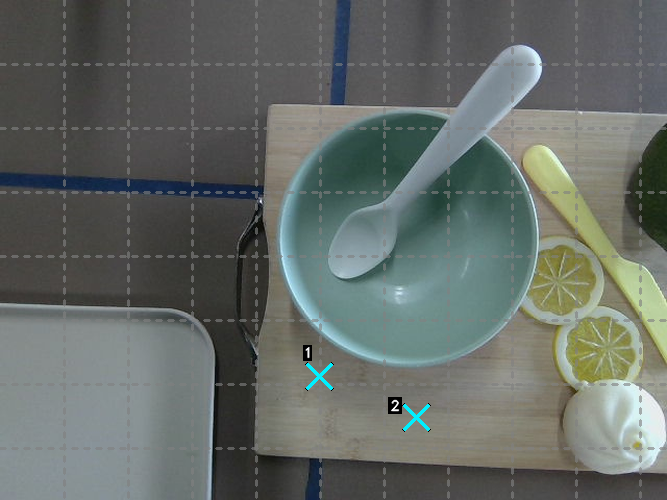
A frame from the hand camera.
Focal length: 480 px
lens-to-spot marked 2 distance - 323 mm
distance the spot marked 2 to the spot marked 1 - 71 mm
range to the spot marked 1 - 325 mm
